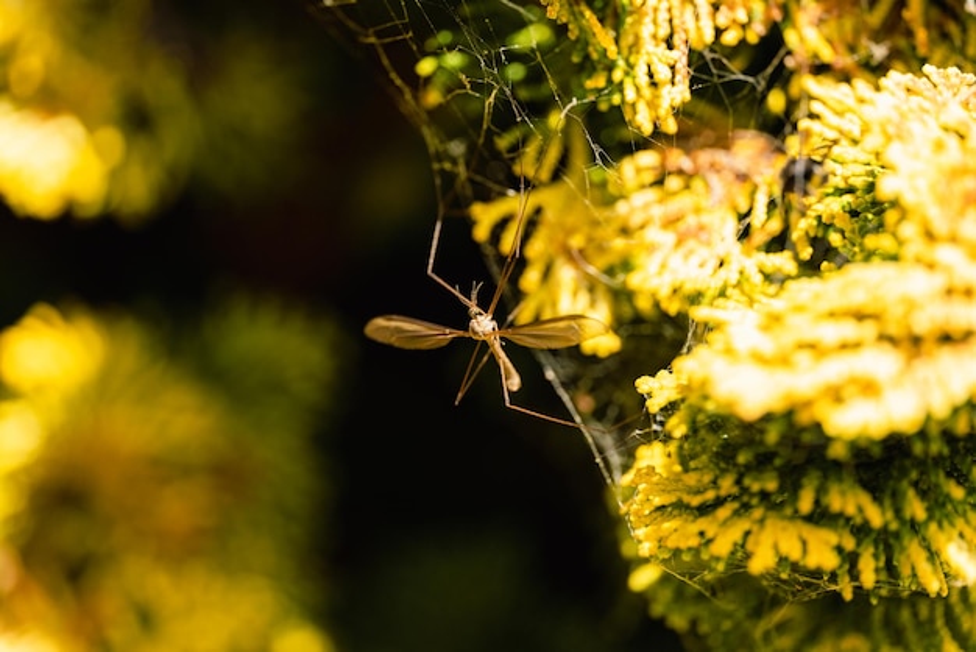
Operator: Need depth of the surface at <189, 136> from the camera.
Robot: Approx. 28.2 centimeters
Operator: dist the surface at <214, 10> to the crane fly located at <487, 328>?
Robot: Approx. 10.5 centimeters
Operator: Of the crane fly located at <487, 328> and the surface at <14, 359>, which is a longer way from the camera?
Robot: The surface at <14, 359>
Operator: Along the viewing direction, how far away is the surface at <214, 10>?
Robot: Approx. 29.1 centimeters
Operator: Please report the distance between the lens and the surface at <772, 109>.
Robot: Approx. 20.8 centimeters
